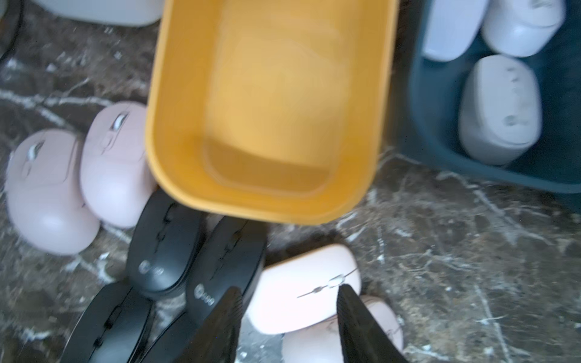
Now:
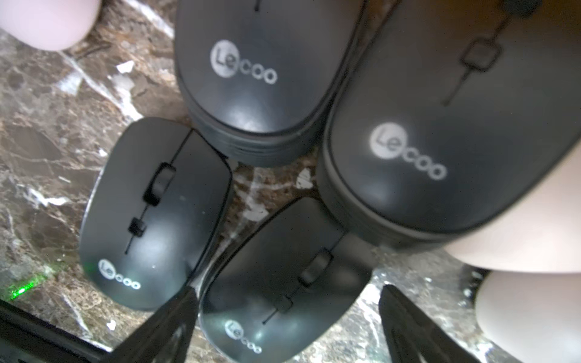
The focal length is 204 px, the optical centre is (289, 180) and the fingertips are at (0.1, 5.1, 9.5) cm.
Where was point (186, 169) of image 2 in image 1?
[128, 306]
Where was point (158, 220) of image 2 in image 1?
[110, 336]
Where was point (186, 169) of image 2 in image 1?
[128, 307]
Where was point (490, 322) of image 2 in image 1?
out of view
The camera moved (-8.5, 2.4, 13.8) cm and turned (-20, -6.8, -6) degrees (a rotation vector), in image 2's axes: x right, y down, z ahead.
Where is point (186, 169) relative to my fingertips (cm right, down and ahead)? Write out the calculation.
In image 1: (128, 306)
Lens distortion: small, but non-square pixels can throw off triangulation
Estimated depth ≈ 8.5 cm
Right of the camera = (x − centre x) × depth ÷ focal length = (186 − 289) × 8.5 ÷ 204 = -4.3 cm
Down from the camera = (y − centre y) × depth ÷ focal length = (169 − 180) × 8.5 ÷ 204 = -0.5 cm
From the fingertips = (right, down, depth) − fingertips = (-4.3, -0.5, 8.5) − (0.1, 5.1, 9.5) = (-4.4, -5.6, -1.0) cm
Would closing now pinch that exact spot? no
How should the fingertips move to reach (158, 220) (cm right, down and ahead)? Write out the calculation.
In image 1: (110, 336)
Lens distortion: small
Corrected for the turn = (110, 336) rotated by (20, 6.8, 6) degrees = (163, 223)
Parallax in x = 163 − 158 = 5 px, too small to triangulate
Estimated depth ≈ 8.6 cm
Right of the camera = (x − centre x) × depth ÷ focal length = (158 − 289) × 8.6 ÷ 204 = -5.5 cm
Down from the camera = (y − centre y) × depth ÷ focal length = (220 − 180) × 8.6 ÷ 204 = 1.7 cm
From the fingertips = (right, down, depth) − fingertips = (-5.5, 1.7, 8.6) − (0.1, 5.1, 9.5) = (-5.6, -3.4, -0.9) cm
Would closing now pinch that exact spot? no
